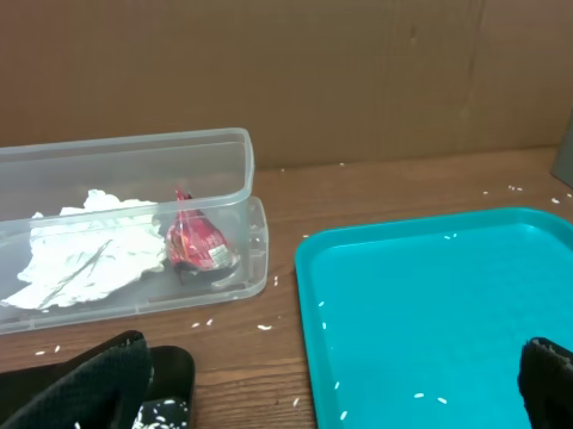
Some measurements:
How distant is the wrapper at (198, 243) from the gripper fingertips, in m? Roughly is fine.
Estimated at 0.26 metres.
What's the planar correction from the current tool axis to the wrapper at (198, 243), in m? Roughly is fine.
You'd move 0.12 metres to the left and 0.09 metres down.
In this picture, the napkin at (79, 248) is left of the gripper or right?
I'm going with left.
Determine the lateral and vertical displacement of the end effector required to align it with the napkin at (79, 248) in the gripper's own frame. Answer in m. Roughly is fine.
In the tool frame, pointing the fingers straight at the napkin at (79, 248) calls for a shift of 0.21 metres to the left and 0.09 metres down.
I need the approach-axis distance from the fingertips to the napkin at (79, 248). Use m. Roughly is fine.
Roughly 0.20 metres.
